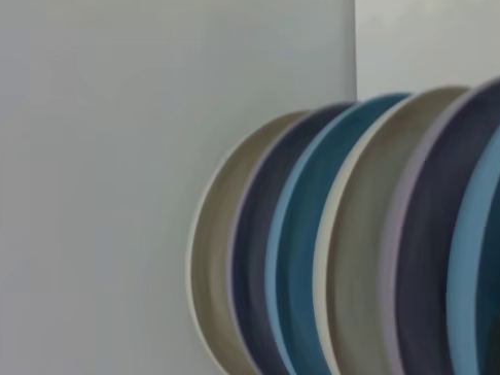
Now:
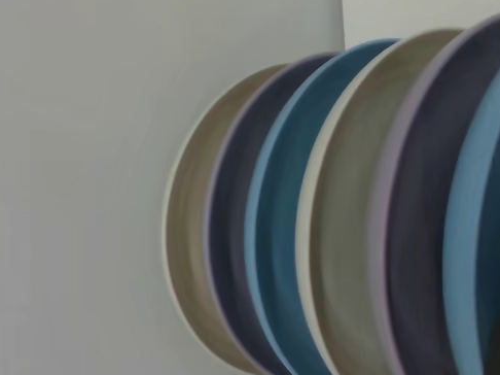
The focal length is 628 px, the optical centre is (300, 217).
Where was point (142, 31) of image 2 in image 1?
[175, 74]
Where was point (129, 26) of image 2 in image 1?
[163, 69]
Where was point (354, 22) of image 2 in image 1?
[368, 72]
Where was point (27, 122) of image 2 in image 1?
[68, 152]
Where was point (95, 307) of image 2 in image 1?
[119, 326]
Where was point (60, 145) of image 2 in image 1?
[96, 175]
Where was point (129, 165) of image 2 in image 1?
[157, 195]
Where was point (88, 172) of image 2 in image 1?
[120, 200]
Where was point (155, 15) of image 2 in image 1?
[188, 60]
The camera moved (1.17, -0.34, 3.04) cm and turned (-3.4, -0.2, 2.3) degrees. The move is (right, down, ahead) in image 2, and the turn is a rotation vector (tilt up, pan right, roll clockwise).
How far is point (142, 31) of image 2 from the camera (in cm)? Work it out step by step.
Match in image 1: (175, 74)
Lens distortion: small
With the camera's turn undone = (175, 74) rotated by (3.4, 0.2, -2.3) degrees = (169, 40)
Parallax in x = 169 - 142 = 27 px
Pixels from centre = 169 - 300 = -131 px
Depth = (focal length * move right - pixels from centre * move ahead) / parallax = (628 * 1.17 - (-131) * 3.04) / 27 = (734.76 - (-398.24)) / 27 = 1133 / 27 = 42.0 cm
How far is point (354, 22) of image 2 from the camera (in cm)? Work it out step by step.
Match in image 1: (368, 72)
Lens distortion: small
With the camera's turn undone = (368, 72) rotated by (3.4, 0.2, -2.3) degrees = (365, 29)
Parallax in x = 365 - 354 = 11 px
Pixels from centre = 365 - 300 = 65 px
Depth = (focal length * move right - pixels from centre * move ahead) / parallax = (628 * 1.17 - 65 * 3.04) / 11 = (734.76 - 197.6) / 11 = 537.16 / 11 = 48.8 cm
